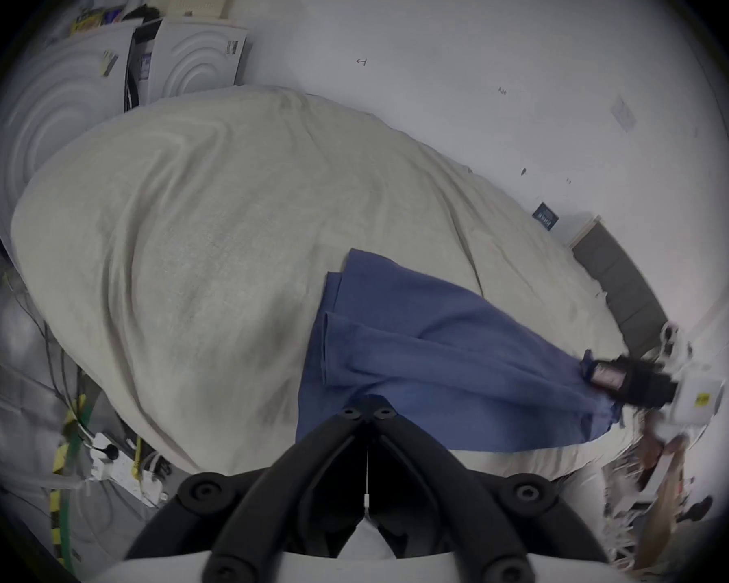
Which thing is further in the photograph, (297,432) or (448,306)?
(448,306)

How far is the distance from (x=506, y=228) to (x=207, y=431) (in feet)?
2.280

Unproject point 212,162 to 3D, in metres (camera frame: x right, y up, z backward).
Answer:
(-0.201, 0.172, -0.234)

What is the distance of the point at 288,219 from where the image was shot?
0.224m

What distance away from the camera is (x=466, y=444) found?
0.158 metres

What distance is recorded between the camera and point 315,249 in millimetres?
215

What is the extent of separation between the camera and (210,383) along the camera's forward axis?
0.395 feet

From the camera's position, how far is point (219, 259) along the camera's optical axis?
0.168m

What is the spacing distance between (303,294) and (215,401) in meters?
0.105

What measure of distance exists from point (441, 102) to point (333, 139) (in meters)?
0.807

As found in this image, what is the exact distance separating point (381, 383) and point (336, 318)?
6.1 cm

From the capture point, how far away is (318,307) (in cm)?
18.2

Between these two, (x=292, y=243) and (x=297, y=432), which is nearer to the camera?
(x=297, y=432)

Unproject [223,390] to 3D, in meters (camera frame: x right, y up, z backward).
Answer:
(-0.091, -0.063, -0.122)

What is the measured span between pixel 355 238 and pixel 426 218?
0.510 ft

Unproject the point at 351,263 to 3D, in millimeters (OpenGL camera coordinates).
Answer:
(-12, 26, -218)

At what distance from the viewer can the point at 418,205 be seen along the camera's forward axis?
364 millimetres

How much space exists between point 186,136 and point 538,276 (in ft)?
2.523

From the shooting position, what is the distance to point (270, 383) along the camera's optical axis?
13.8cm

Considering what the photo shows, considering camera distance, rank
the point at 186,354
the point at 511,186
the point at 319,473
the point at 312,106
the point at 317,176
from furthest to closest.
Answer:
1. the point at 511,186
2. the point at 312,106
3. the point at 317,176
4. the point at 186,354
5. the point at 319,473

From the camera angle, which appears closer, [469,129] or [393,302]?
[393,302]

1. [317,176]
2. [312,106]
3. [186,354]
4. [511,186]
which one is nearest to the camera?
[186,354]

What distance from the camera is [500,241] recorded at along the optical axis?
0.440 m
